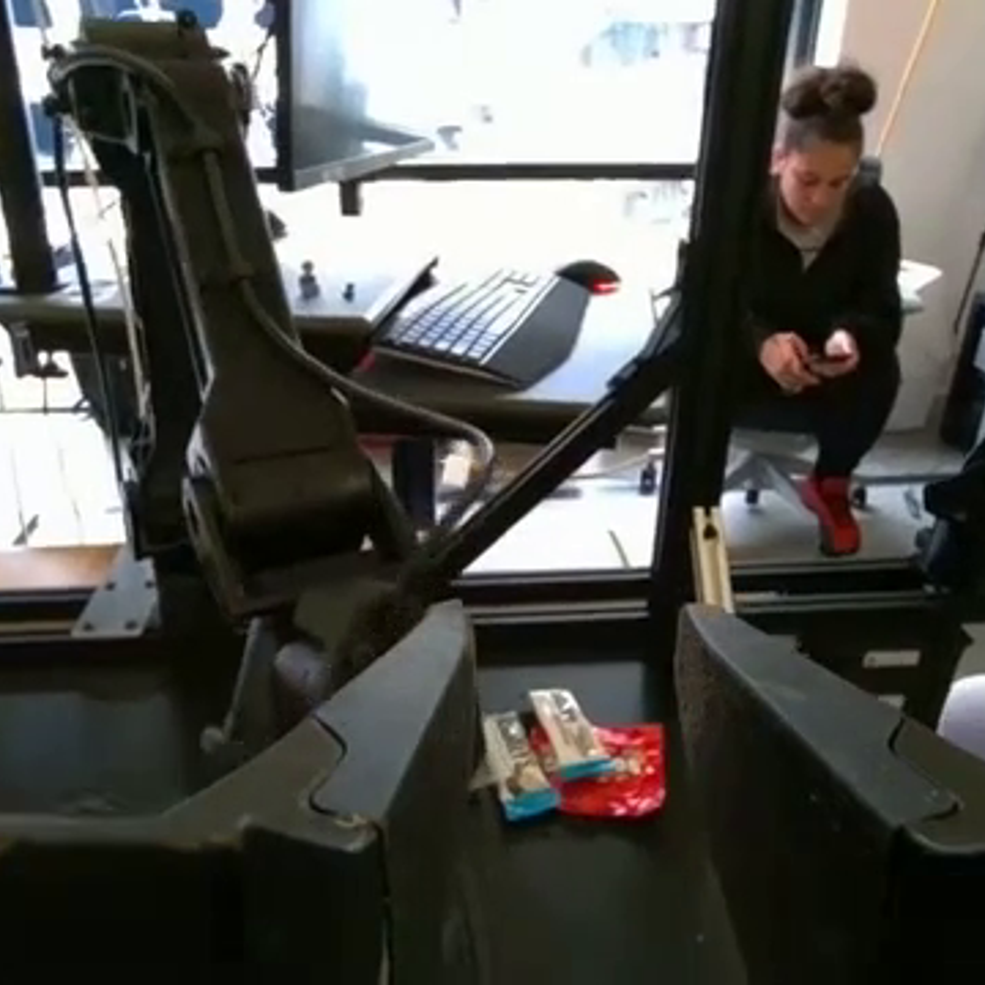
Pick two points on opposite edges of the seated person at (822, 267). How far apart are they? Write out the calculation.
Real span ≈ 110.2 cm
Opposite edges: (812, 508), (832, 65)
Span in the image = √((832 - 812)² + (508 - 65)²) = 443 px
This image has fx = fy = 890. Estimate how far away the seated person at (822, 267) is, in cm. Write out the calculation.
Depth = focal length · real span / span in the image = 890 · 110.2 / 443 = 221.4 cm
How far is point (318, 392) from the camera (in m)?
0.374
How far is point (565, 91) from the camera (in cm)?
312.1
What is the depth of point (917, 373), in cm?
318.4
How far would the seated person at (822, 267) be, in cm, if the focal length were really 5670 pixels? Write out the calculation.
Depth = focal length · real span / span in the image = 5670 · 110.2 / 443 = 1410.5 cm
